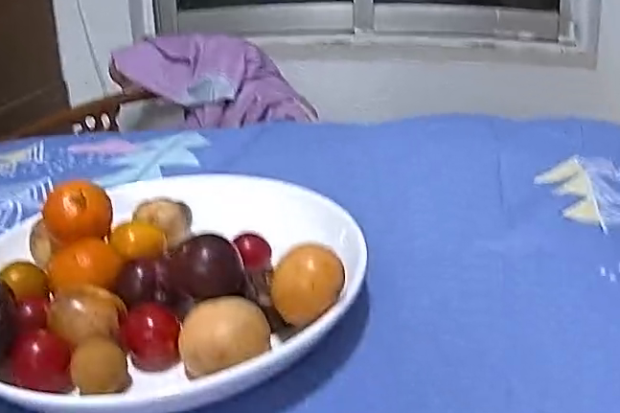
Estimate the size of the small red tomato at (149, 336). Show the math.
Physical size: about 3.4 cm
Edges: (147, 371), (152, 302)
Size in pixels = sqrt((152 - 147)^2 + (371 - 302)^2) = 69 px
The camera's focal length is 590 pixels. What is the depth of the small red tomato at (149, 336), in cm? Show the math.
Depth = focal length * physical size / size in pixels = 590 * 3.4 / 69 = 29.1 cm
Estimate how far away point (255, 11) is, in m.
1.461
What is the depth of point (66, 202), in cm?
33.7
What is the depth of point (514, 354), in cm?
30.1
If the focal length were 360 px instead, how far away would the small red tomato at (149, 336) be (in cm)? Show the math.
Depth = focal length * physical size / size in pixels = 360 * 3.4 / 69 = 17.7 cm
